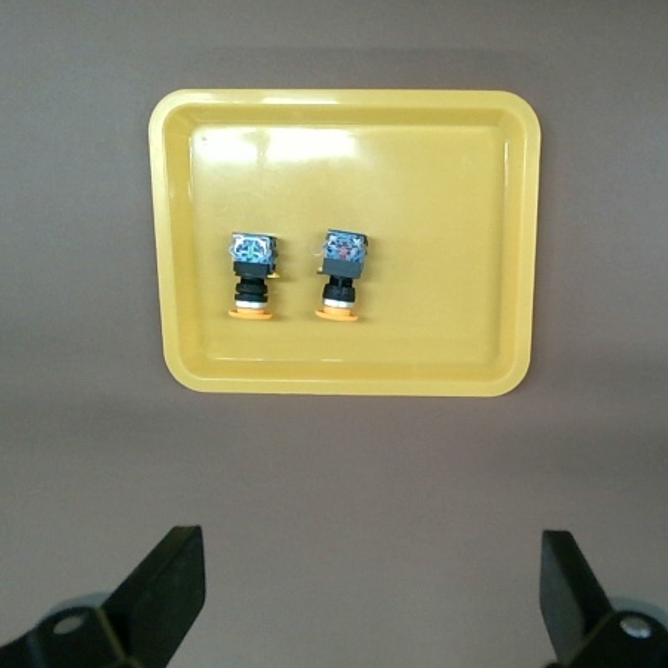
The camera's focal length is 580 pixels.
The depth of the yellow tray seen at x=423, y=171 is 514 mm.
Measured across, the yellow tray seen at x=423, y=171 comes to 332 mm.
